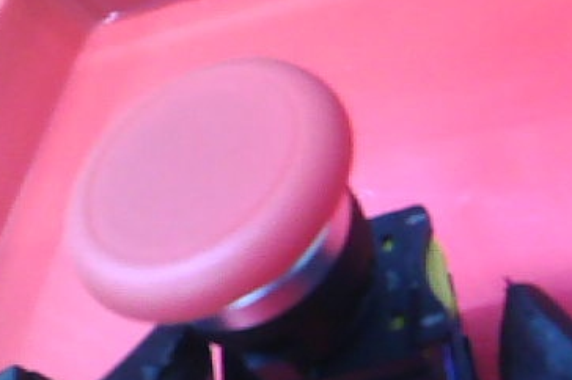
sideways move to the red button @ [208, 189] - Left: 0.02 metres
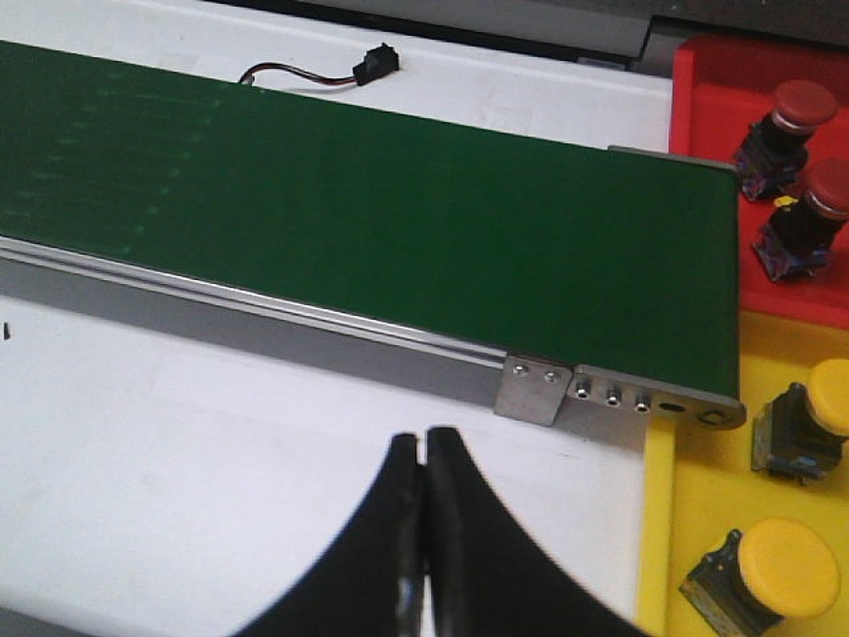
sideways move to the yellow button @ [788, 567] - Right: 0.14 metres
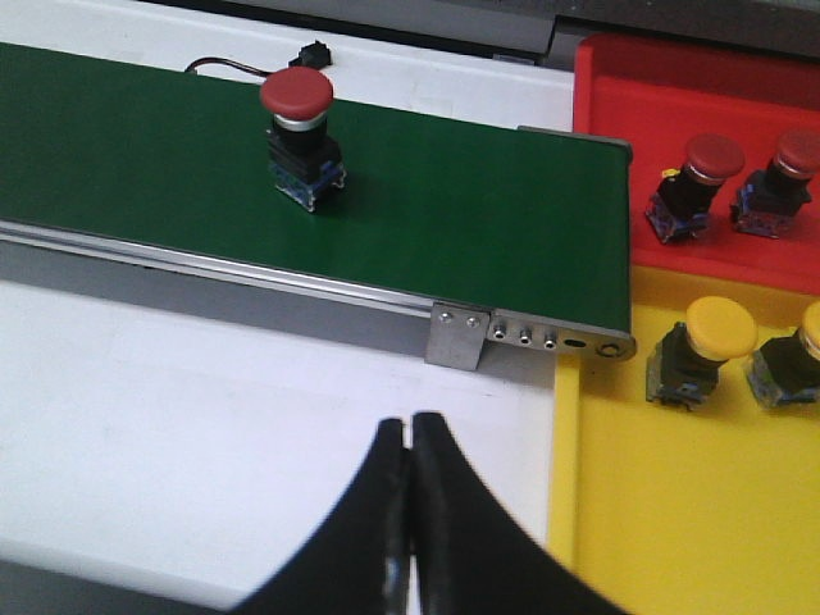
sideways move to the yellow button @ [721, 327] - Right: 0.16 metres
